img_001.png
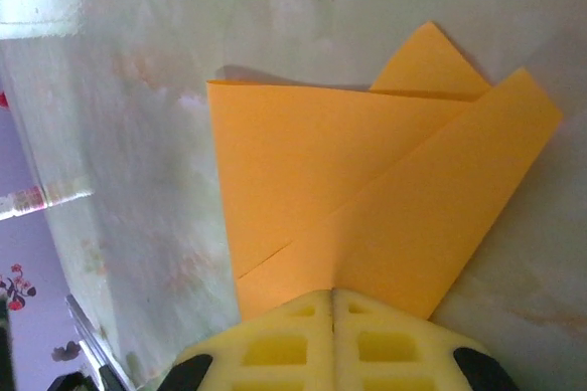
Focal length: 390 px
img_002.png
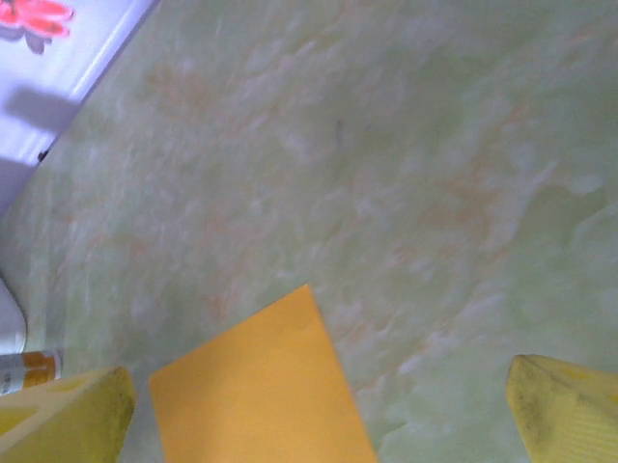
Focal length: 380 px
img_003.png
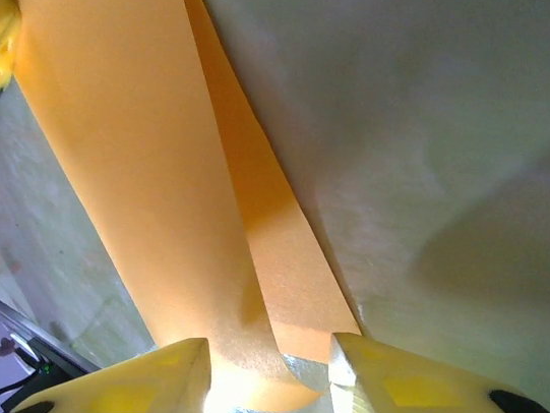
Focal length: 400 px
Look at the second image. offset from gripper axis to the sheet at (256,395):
left 4.3 centimetres; down 15.4 centimetres
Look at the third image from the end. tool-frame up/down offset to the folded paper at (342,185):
up 3.3 centimetres
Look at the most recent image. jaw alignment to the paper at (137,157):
left 3.8 centimetres; up 3.5 centimetres
